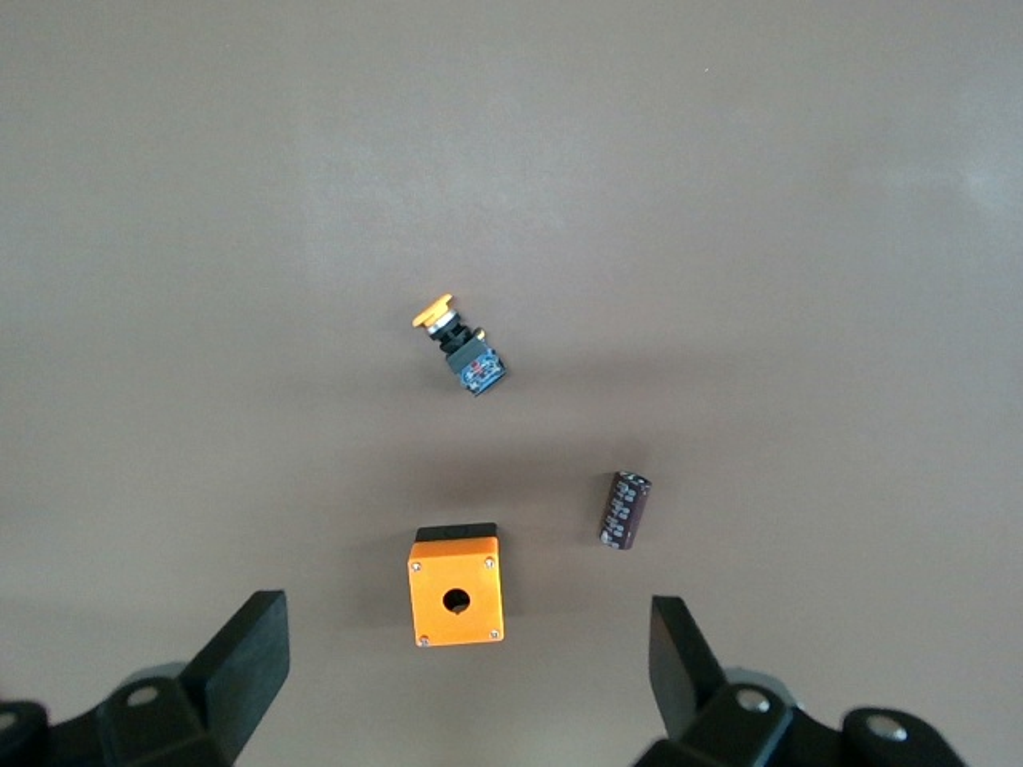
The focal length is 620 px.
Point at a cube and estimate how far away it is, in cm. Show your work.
Position in the image: (456, 587)
Opposite edges: (451, 528), (459, 644)
Span in pixels = sqrt((459 - 451)**2 + (644 - 528)**2) = 116 px
Actual span ~ 9.4 cm
Distance from the camera = focal length * actual span / span in pixels = 620 * 9.4 / 116 = 50.2 cm
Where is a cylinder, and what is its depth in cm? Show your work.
Position in the image: (624, 508)
Opposite edges: (611, 547), (634, 474)
Span in pixels = sqrt((634 - 611)**2 + (547 - 474)**2) = 77 px
Actual span ~ 6.7 cm
Distance from the camera = focal length * actual span / span in pixels = 620 * 6.7 / 77 = 53.9 cm
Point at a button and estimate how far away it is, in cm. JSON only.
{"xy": [461, 350], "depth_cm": 49.3}
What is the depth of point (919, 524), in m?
0.568
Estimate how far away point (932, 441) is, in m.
0.553
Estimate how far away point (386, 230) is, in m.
0.500
